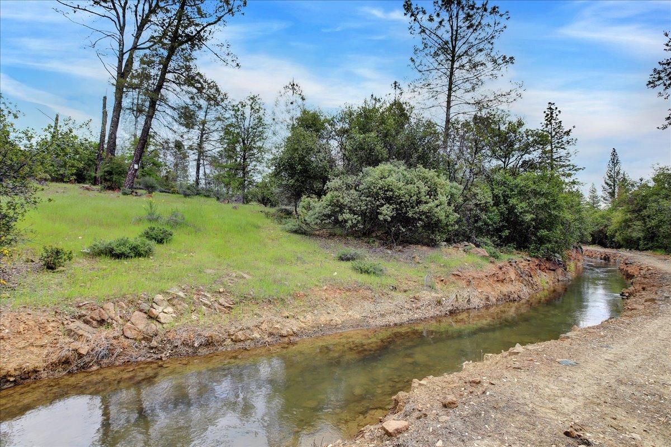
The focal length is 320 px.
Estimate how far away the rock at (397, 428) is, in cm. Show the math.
Endpoints: (381, 426), (409, 426)
Real size ~ 35.1 cm
Apparent size = 409 - 381 = 28 px
Depth = focal length * real size / apparent size = 320 * 35.1 / 28 = 401.1 cm
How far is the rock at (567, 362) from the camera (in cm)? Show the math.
Endpoints: (557, 361), (577, 363)
Real size ~ 38.3 cm
Apparent size = sqrt((577 - 557)**2 + (363 - 361)**2) = 20 px
Depth = focal length * real size / apparent size = 320 * 38.3 / 20 = 612.8 cm
